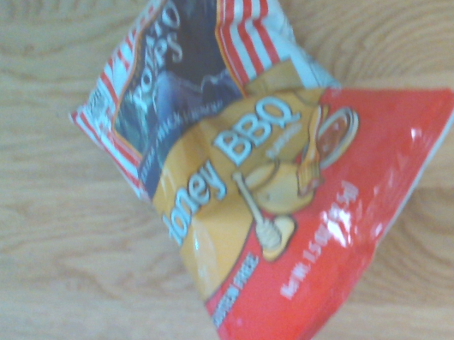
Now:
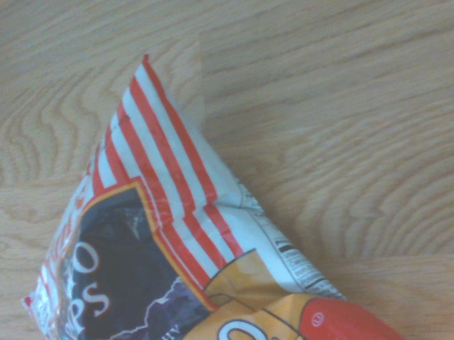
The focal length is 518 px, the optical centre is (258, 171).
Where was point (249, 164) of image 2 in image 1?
hidden
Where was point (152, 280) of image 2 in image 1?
[211, 56]
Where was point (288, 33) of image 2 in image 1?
out of view
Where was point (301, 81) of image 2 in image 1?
out of view
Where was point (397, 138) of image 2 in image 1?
out of view
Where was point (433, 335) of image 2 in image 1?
hidden
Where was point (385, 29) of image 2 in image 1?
out of view
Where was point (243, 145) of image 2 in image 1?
out of view
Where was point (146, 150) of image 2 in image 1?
out of view
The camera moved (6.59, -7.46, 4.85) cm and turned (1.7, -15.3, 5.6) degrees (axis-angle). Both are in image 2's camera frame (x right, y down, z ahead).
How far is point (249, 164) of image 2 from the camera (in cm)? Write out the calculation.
In image 1: hidden, so can't triangulate
Depth by eye ~ 20.9 cm
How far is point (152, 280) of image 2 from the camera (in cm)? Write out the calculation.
In image 1: (211, 56)
Lens distortion: small
With the camera's turn undone = (211, 56) rotated by (-1.7, 15.3, -5.6) degrees = (340, 69)
Shift in y = 69 - 280 = -211 px
Pixels from centre = 69 - 171 = -102 px
Depth = (focal length * move down - pixels from centre * move ahead) / shift = (518 * (-7.46) - (-102) * 4.85) / (-211) = (-3864.28 - (-494.7)) / (-211) = -3369.58 / (-211) = 16.0 cm
